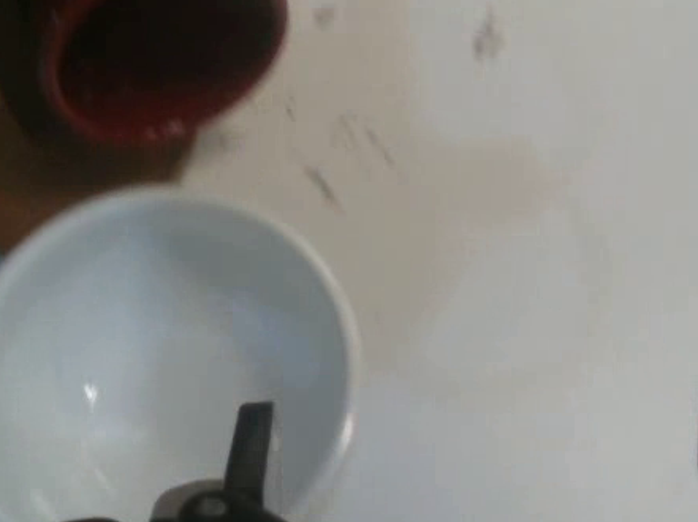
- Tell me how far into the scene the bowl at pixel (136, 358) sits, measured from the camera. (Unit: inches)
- 15.5 inches
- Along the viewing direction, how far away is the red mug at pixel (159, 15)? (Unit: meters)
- 0.418 meters
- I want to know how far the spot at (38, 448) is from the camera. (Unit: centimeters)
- 36.1 centimeters
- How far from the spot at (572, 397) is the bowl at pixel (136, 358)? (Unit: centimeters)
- 18.4 centimeters
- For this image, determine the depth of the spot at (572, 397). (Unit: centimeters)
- 41.1 centimeters
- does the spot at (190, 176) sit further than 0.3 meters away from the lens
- yes
